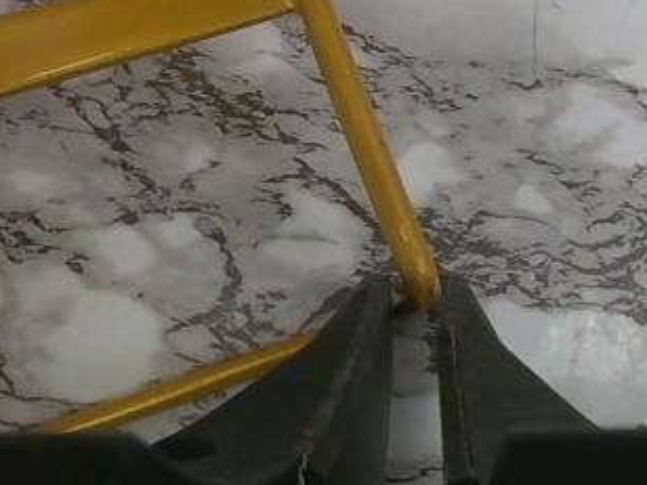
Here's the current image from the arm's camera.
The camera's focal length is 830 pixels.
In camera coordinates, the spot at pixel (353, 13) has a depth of 7 inches.
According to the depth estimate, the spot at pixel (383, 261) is 6 inches from the camera.
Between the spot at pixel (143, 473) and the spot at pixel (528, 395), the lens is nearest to the spot at pixel (143, 473).
